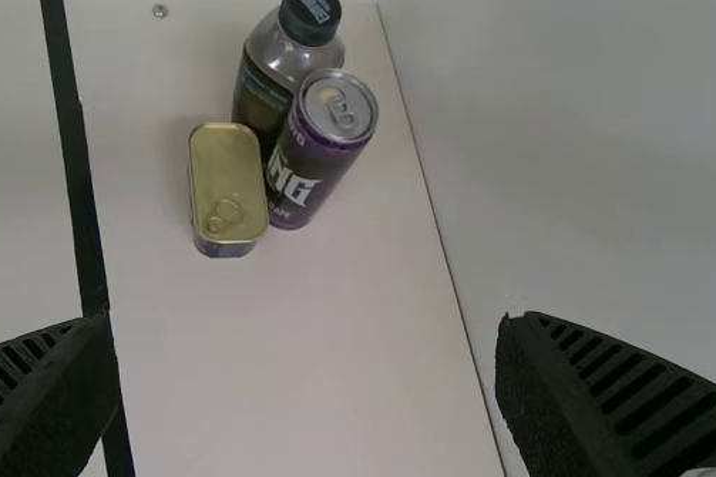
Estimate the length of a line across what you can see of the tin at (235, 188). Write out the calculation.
Actual size ≈ 5.7 cm
Endpoints: (190, 192), (264, 187)
Apparent size = √((264 − 190)² + (192 − 187)²) = 74 px
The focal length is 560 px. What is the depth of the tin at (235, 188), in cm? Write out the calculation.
Depth = focal length × actual size / apparent size = 560 × 5.7 / 74 = 43.1 cm
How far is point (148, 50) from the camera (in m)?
0.49
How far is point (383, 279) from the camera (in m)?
0.51
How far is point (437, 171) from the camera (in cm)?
53.9
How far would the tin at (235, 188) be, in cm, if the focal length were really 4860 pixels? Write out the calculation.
Depth = focal length × actual size / apparent size = 4860 × 5.7 / 74 = 374.4 cm
